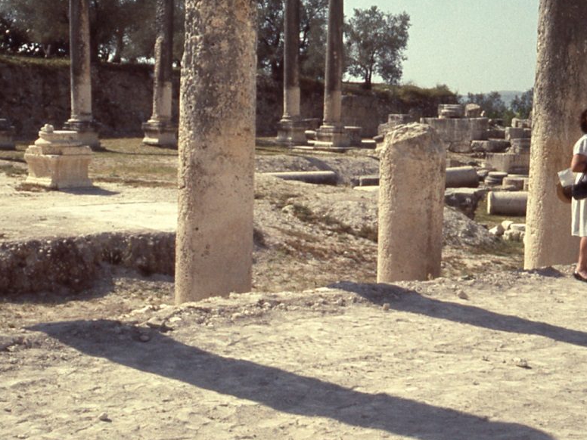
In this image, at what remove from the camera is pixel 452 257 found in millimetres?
12935

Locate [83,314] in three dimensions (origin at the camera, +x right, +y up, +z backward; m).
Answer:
(-2.14, -0.96, -9.42)

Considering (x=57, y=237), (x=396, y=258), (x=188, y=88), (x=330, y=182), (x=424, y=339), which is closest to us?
(x=424, y=339)

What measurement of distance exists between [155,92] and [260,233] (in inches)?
668

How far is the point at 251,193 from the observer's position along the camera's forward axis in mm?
7642

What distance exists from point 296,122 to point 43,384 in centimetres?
2600

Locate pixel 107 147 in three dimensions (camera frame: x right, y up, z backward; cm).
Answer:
(-538, 209, -2649)

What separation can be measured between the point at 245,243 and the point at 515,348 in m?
2.48

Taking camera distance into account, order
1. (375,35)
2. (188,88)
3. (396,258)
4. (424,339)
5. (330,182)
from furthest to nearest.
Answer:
(375,35)
(330,182)
(396,258)
(188,88)
(424,339)

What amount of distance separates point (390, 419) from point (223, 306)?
91.0 inches

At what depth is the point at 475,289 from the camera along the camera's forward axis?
26.2ft

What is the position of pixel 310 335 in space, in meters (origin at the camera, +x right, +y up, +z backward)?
(0.12, -0.79, -6.31)

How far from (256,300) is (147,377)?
1.81 meters

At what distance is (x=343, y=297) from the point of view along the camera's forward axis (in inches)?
288

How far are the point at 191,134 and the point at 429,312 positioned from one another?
93.5 inches

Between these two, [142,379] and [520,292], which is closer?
[142,379]

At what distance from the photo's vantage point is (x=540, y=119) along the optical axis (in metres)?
9.05

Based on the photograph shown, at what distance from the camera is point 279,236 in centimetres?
1265

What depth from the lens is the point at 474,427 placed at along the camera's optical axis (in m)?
4.63

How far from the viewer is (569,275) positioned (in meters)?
8.69

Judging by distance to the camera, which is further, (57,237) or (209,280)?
(57,237)

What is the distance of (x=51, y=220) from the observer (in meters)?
12.0

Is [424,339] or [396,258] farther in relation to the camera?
[396,258]
